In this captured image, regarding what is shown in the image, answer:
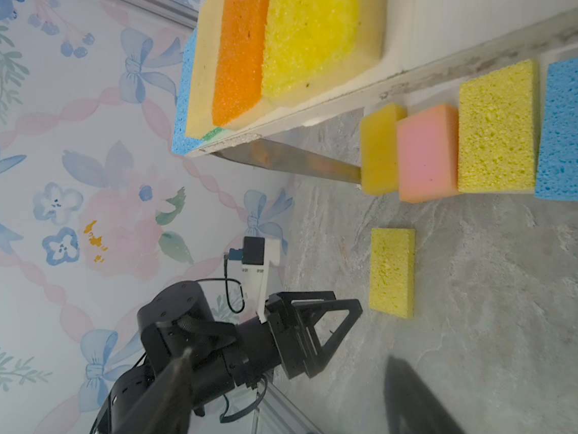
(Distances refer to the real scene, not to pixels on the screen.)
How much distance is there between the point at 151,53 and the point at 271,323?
0.599m

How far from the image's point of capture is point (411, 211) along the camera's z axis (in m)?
0.534

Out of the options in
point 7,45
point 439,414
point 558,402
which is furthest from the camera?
point 7,45

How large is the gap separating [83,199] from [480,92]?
659 millimetres

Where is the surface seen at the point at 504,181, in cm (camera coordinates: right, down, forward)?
(21.7, -3.5, 34.3)

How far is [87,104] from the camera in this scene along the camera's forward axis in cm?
63.3

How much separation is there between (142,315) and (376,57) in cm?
32.5

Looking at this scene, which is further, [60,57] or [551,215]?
[60,57]

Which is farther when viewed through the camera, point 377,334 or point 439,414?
point 377,334

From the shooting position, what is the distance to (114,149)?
66.1 cm

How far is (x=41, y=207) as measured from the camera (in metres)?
0.601

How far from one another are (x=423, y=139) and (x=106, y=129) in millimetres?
577

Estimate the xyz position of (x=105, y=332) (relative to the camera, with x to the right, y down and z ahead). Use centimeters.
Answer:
(-35.0, 20.2, 67.3)

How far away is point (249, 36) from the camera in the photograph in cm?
19.7

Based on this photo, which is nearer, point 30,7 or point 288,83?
point 288,83

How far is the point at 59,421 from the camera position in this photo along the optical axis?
0.650 metres

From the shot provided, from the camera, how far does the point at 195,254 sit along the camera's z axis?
760mm

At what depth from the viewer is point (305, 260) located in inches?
29.97

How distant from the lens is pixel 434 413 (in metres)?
0.074

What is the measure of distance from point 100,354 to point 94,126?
1.333 ft

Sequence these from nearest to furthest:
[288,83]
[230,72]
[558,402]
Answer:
1. [288,83]
2. [230,72]
3. [558,402]

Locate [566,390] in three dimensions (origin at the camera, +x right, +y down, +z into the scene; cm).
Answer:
(27.7, 15.9, 36.0)

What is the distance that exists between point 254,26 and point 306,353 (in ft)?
0.957
